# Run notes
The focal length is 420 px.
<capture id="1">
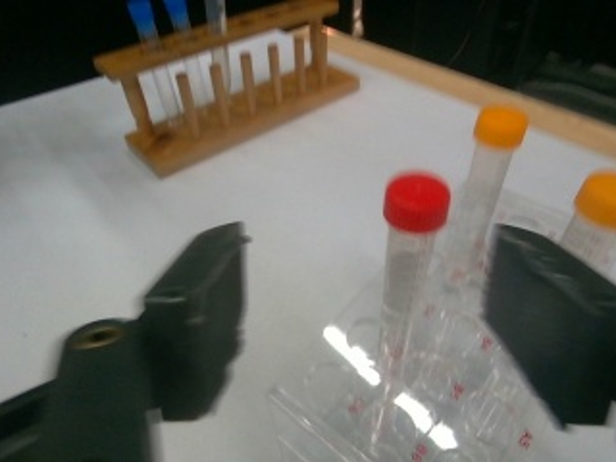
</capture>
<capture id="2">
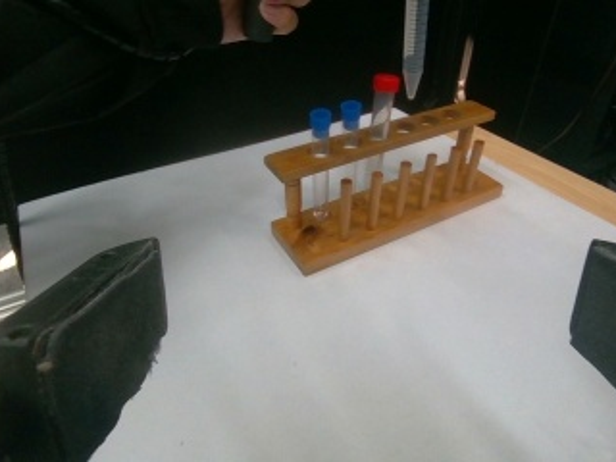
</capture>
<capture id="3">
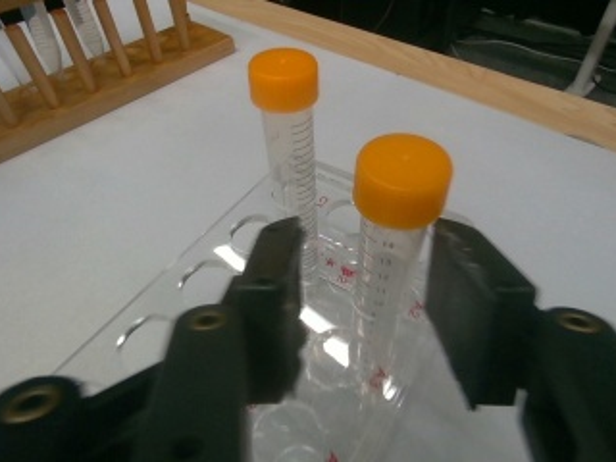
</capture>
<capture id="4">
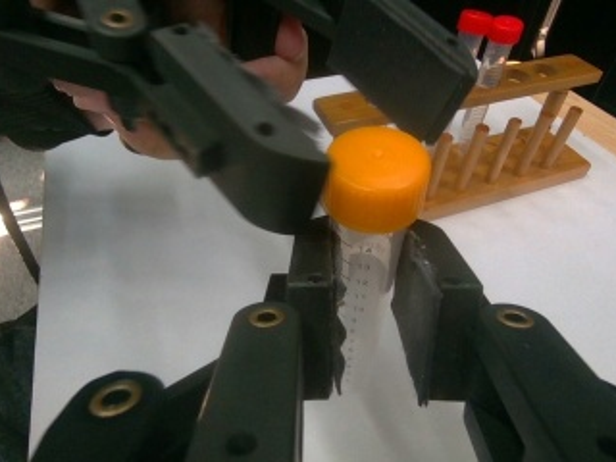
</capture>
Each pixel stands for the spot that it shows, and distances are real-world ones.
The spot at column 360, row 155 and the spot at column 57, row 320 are 27 cm apart.
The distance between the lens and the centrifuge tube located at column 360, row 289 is 9 cm.
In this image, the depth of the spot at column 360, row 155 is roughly 7 cm.
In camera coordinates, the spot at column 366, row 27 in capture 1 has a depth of 153 cm.
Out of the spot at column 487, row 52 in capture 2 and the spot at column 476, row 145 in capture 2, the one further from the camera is the spot at column 487, row 52 in capture 2.
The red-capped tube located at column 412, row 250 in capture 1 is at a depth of 14 cm.
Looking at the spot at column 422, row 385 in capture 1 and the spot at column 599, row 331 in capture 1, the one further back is the spot at column 422, row 385 in capture 1.
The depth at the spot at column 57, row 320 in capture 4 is 27 cm.
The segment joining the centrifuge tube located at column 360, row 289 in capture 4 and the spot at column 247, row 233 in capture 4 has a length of 23 cm.
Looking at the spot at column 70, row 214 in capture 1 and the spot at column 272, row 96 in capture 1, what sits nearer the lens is the spot at column 70, row 214 in capture 1.
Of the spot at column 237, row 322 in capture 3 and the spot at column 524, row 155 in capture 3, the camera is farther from the spot at column 524, row 155 in capture 3.
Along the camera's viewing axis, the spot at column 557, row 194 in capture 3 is 25 cm out.
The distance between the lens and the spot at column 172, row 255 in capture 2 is 39 cm.
